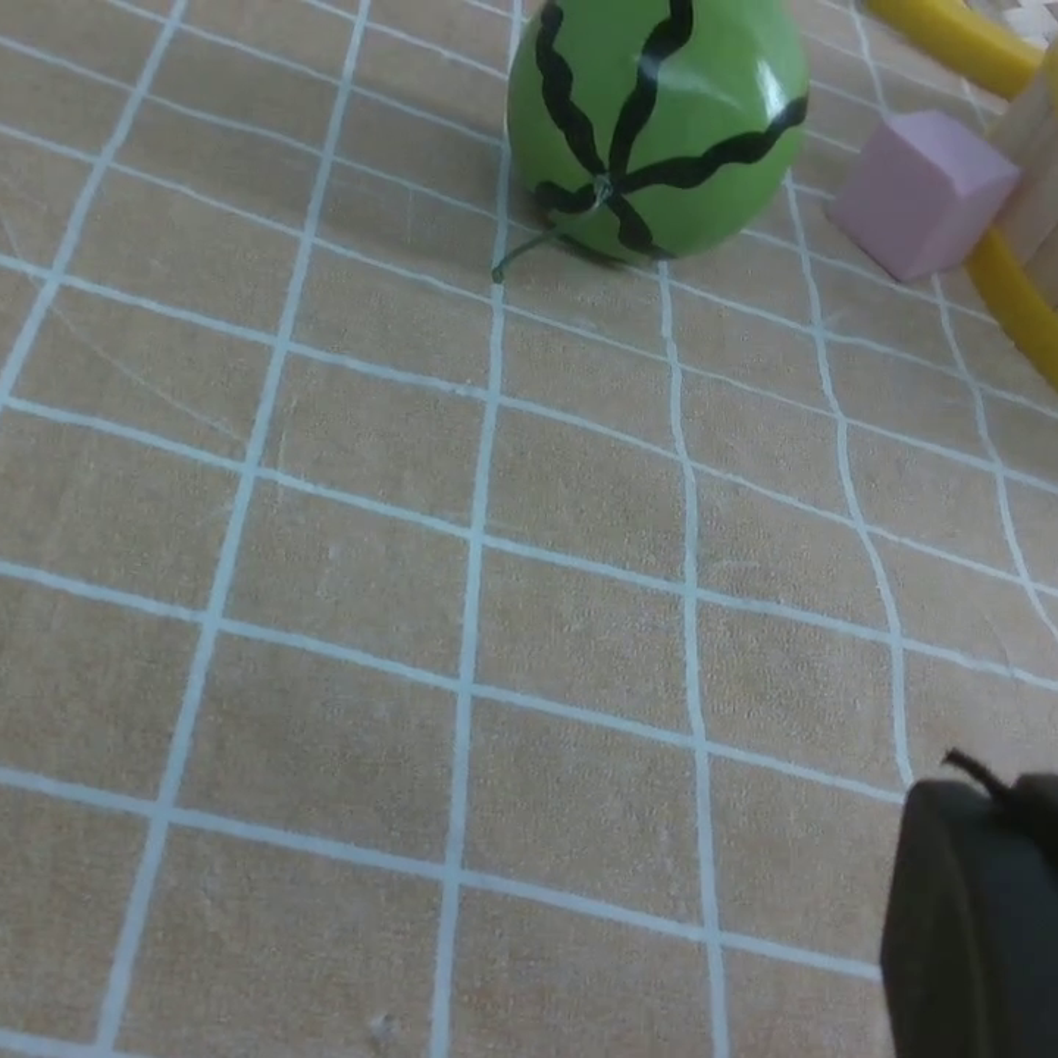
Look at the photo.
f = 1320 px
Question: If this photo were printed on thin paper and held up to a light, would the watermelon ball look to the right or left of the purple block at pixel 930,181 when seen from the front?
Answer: Left.

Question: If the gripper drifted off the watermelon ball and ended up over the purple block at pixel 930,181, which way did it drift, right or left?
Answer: Right.

